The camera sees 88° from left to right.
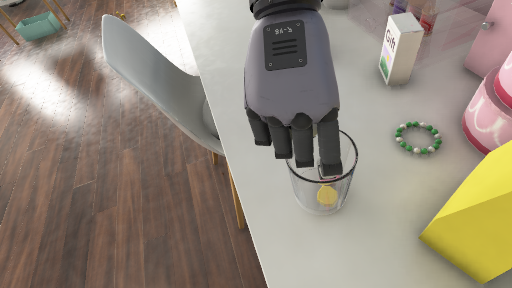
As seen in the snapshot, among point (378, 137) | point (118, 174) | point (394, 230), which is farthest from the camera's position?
point (118, 174)

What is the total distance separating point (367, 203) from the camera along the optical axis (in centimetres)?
34.3

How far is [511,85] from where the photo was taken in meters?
0.303

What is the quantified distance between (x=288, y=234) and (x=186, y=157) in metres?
1.177

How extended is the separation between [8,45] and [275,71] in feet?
13.365

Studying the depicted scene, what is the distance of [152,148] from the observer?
1.527 m

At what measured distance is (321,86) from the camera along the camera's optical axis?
20.2 cm

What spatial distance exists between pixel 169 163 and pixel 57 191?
0.641 metres

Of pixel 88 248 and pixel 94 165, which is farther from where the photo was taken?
pixel 94 165

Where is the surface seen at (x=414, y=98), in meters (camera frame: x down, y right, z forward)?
(-0.076, 0.264, 0.441)

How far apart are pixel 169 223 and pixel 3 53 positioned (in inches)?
124.20

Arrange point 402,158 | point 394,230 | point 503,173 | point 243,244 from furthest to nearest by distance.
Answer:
point 243,244 → point 402,158 → point 394,230 → point 503,173

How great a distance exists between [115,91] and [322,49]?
210.7 cm

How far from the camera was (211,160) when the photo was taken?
54.77 inches

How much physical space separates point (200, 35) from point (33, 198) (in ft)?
4.683

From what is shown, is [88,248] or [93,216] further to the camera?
[93,216]

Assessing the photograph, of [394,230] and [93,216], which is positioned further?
[93,216]

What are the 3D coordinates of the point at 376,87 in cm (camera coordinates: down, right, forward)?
(-10.1, 21.6, 47.3)

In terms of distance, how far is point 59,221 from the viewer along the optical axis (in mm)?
1322

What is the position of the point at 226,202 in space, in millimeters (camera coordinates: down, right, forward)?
(270, -136, 1218)

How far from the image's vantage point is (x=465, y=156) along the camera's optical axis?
36.0 cm

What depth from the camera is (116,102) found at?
1885 millimetres

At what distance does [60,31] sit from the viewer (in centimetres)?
295.5
